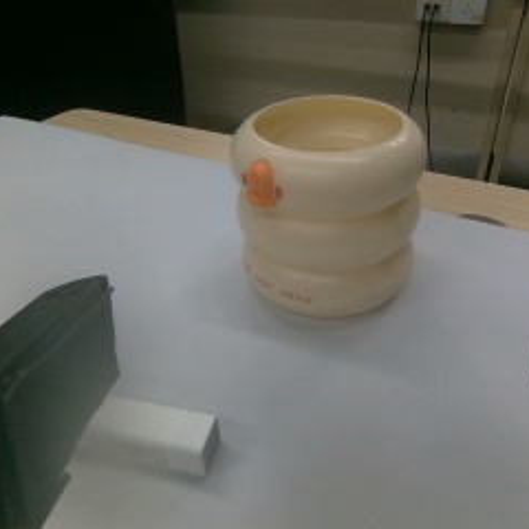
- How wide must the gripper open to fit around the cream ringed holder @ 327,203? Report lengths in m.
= 0.096
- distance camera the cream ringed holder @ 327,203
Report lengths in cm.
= 22.4
